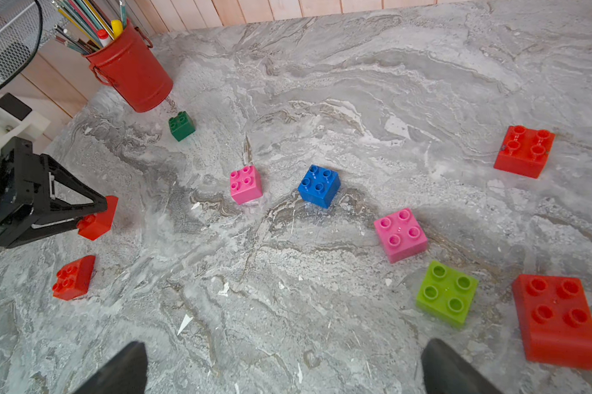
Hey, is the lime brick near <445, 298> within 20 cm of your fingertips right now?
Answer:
Yes.
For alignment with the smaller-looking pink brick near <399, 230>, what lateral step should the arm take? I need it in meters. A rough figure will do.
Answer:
Looks like 0.09 m right.
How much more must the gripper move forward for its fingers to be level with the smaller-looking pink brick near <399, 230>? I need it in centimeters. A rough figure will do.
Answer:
14 cm ahead.
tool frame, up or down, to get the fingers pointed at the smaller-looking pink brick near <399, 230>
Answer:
It's down in the gripper's frame.
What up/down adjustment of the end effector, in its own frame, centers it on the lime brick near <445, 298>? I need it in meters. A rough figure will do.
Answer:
It's 0.07 m down in the gripper's frame.
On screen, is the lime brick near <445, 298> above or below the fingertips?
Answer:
The lime brick near <445, 298> appears above the fingertips in the image.
